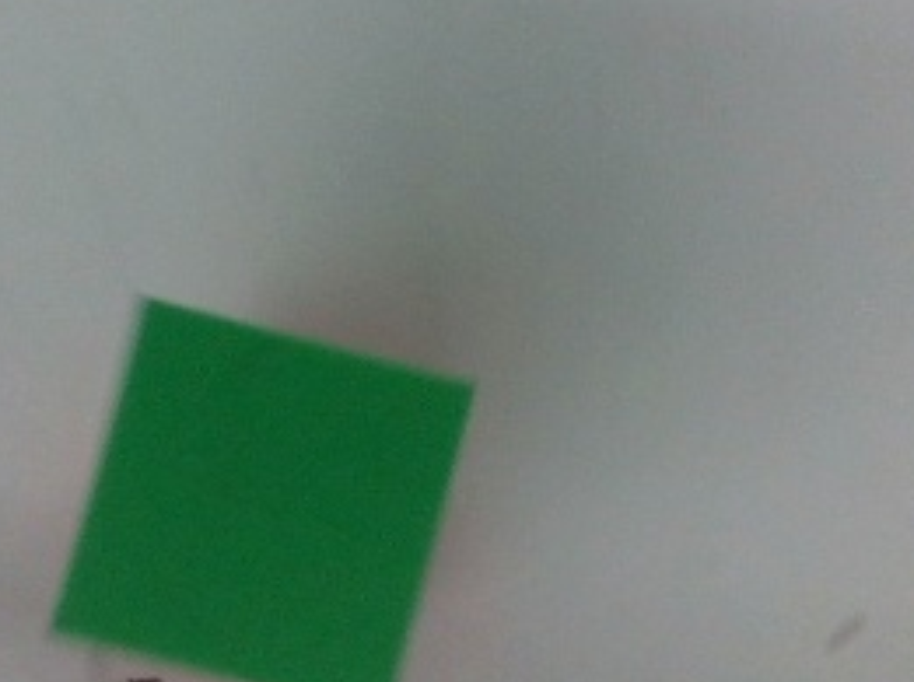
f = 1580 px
In the real world, how wide is the green cube? About 0.044 metres.
Report the depth value at the green cube. About 0.201 metres.
